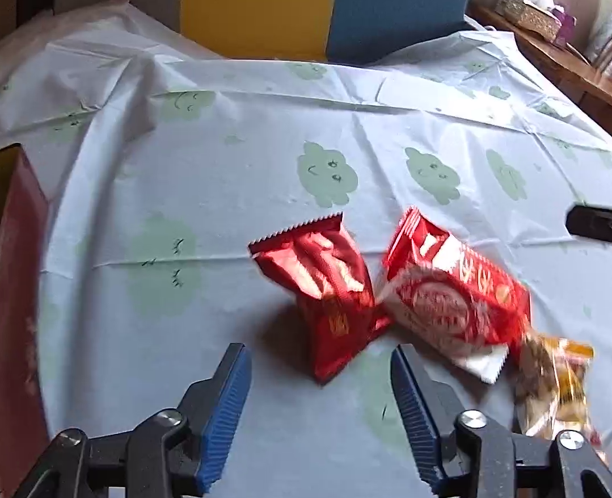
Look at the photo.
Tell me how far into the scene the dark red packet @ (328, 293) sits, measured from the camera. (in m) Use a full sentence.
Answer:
The distance between the lens and the dark red packet @ (328, 293) is 0.158 metres.
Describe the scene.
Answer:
Three shiny wrapped packets lie on a pale cloth printed with green cloud-like shapes: one red, one red and white, and one gold. Two dark gripper fingers reach in from the bottom, and a dark red object stands at the left edge. Yellow and blue panels show behind the far edge of the cloth.
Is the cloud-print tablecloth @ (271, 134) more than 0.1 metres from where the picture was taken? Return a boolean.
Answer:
true
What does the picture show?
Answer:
A robot gripper above a cloth-covered surface with a few shiny wrapped packets on it.
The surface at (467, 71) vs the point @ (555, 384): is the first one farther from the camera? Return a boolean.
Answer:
true
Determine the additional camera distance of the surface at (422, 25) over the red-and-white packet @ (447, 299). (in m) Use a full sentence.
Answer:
Depth-wise, the surface at (422, 25) exceeds the red-and-white packet @ (447, 299) by 0.560 metres.
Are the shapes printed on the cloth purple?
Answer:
No, they're green.
